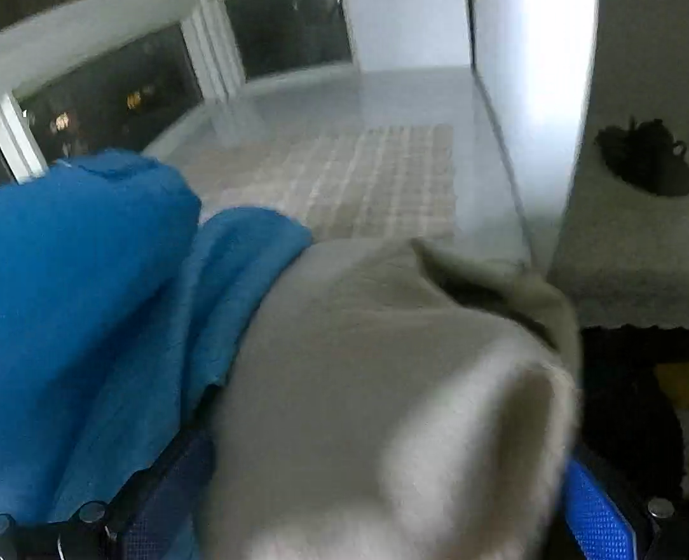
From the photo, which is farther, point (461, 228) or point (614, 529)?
point (461, 228)

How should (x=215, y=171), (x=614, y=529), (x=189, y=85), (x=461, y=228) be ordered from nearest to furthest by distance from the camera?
(x=614, y=529) < (x=461, y=228) < (x=215, y=171) < (x=189, y=85)

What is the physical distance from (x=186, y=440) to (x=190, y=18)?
116.9cm

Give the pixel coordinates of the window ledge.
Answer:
[382, 103]

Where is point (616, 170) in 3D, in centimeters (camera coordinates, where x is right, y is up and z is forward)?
(57.7, 25.1, 67.0)

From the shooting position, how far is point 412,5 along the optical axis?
0.822 m

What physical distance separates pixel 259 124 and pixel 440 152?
1.393ft

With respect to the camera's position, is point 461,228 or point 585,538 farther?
point 461,228

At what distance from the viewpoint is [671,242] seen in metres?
0.505

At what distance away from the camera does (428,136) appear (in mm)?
585

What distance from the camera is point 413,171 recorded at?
1.693 ft

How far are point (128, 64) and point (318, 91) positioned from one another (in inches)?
18.73

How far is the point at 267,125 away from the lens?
765mm

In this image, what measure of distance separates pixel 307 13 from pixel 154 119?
515 millimetres

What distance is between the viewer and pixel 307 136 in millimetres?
671

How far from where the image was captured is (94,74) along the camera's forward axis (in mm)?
624

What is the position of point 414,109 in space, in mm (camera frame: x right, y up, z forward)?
(126, 325, 684)

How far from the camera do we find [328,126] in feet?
2.260

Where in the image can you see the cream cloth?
[382, 453]
